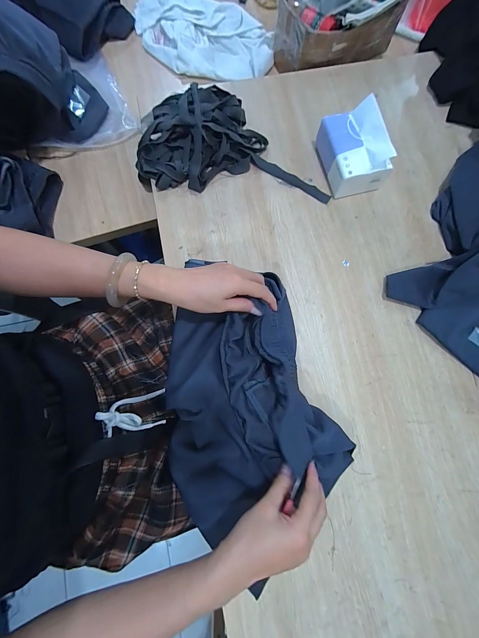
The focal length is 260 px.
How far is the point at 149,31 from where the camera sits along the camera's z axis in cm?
55.6

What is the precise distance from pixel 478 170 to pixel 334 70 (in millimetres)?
333

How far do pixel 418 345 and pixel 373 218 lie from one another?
9.07 inches

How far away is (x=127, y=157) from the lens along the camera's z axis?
0.51 m

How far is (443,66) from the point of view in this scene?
19.40 inches

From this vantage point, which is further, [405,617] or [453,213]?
[453,213]

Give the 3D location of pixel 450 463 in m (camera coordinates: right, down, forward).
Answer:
(0.314, 0.215, 0.385)

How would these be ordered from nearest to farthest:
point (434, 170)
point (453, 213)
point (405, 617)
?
1. point (405, 617)
2. point (453, 213)
3. point (434, 170)

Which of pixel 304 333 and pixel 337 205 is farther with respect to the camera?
pixel 337 205

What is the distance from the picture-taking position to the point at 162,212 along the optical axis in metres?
0.45

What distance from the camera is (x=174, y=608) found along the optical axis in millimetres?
251

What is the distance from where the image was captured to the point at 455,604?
1.151 feet

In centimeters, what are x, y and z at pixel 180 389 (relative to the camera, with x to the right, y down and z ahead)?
(-8.2, 9.9, 36.1)

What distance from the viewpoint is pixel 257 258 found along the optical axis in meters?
0.44

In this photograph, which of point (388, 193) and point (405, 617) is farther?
point (388, 193)

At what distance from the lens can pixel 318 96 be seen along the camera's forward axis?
498mm

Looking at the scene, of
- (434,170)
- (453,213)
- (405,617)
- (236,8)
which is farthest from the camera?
(236,8)

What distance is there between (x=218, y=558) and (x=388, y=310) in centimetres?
40.6

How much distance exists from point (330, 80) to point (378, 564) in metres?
0.82

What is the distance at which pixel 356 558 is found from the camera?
0.36 metres

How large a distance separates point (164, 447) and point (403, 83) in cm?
79.0

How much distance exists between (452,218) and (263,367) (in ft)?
1.33

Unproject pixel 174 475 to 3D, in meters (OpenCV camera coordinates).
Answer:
(-0.092, 0.221, 0.364)
